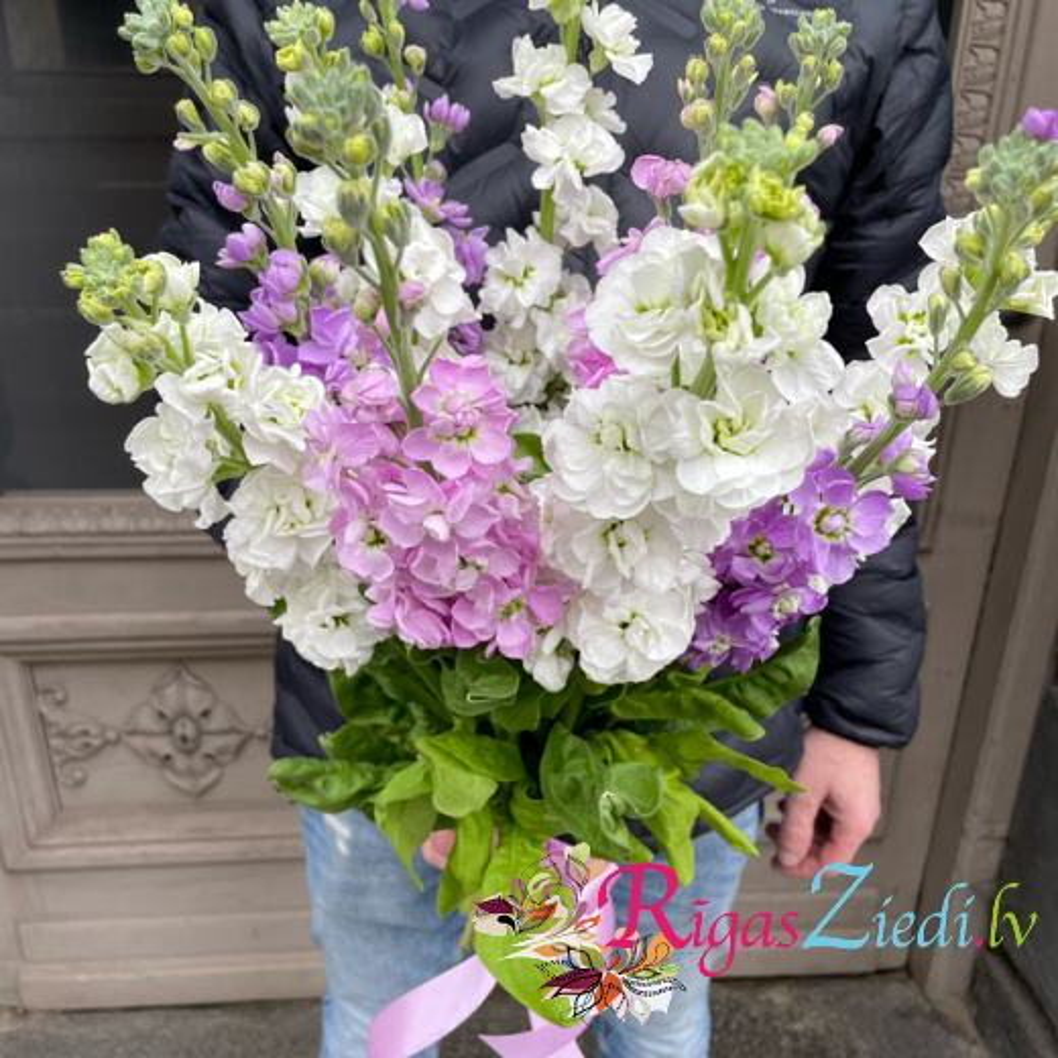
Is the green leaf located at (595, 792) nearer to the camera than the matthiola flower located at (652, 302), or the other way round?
The matthiola flower.
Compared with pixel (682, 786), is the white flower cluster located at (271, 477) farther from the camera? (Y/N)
N.
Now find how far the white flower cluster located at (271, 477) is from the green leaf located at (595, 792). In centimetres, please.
24 cm.
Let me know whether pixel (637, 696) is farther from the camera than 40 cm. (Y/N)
Y.
